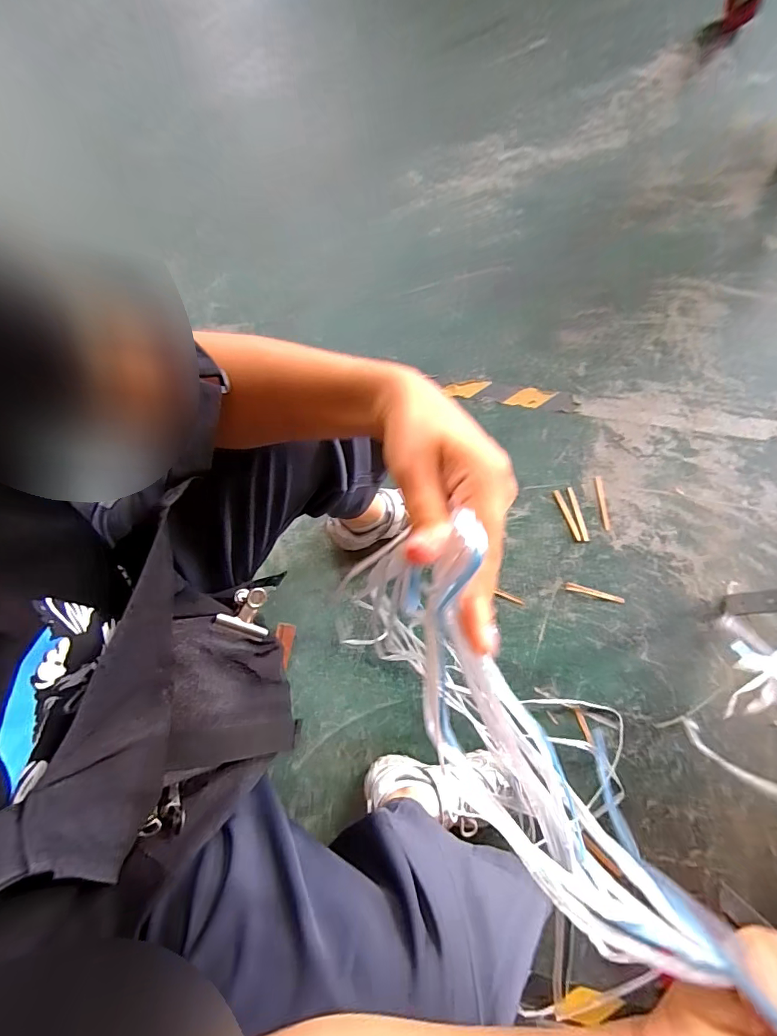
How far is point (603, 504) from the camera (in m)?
0.854
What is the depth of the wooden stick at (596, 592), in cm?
82.4
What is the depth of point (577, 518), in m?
0.859
